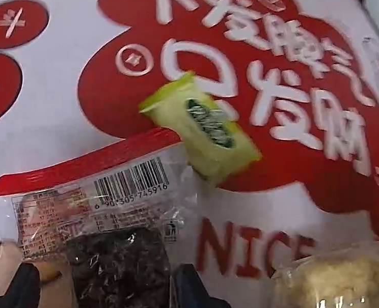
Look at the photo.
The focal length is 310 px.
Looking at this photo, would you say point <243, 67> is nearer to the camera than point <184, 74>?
no
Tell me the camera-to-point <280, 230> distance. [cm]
The depth is 19.6 cm.
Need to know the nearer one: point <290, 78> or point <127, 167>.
Point <127, 167>, I think.
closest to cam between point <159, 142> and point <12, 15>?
Point <159, 142> is closer to the camera.
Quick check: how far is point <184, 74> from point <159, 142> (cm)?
Straight line: 8.0 cm.
